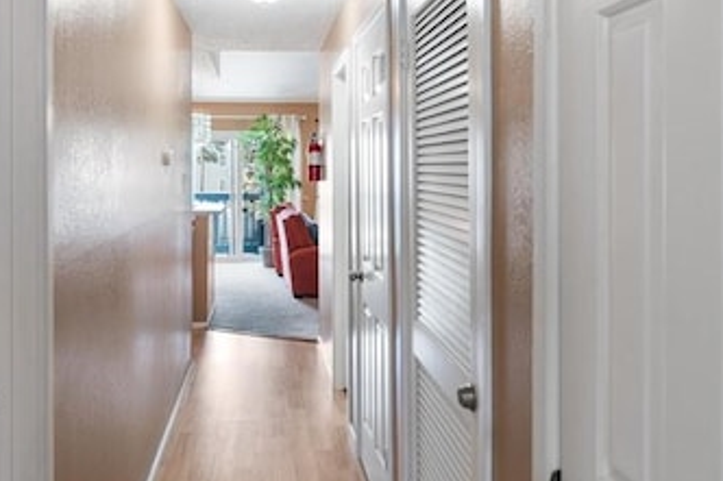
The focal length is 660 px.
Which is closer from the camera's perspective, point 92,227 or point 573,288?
point 573,288

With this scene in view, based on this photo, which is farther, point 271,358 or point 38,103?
point 271,358

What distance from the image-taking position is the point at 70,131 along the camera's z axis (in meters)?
1.61

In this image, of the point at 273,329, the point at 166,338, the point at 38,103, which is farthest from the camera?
the point at 273,329

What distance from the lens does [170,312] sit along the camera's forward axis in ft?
12.1

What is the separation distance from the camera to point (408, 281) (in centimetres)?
210

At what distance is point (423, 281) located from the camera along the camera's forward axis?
196 cm

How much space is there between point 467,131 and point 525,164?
38cm

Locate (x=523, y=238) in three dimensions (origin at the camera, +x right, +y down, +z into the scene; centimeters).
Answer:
(28, -1, 120)

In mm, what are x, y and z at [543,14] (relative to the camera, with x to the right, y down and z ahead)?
(278, -352, 1048)

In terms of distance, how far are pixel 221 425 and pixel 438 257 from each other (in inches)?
87.6

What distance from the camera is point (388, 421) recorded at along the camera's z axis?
97.3 inches

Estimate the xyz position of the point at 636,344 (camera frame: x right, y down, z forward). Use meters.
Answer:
(0.33, 0.13, 0.85)

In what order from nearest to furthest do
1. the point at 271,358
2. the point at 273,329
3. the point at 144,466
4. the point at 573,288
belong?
the point at 573,288
the point at 144,466
the point at 271,358
the point at 273,329

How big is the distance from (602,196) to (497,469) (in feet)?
2.25

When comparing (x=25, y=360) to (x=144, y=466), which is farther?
(x=144, y=466)

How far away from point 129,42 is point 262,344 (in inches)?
133

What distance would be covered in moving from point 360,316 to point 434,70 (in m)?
1.58

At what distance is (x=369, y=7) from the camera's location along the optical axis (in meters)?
2.70

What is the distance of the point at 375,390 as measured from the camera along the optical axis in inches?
109

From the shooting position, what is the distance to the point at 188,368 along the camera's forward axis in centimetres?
448

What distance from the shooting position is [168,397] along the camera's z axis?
3467mm

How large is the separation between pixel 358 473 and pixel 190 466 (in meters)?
0.77
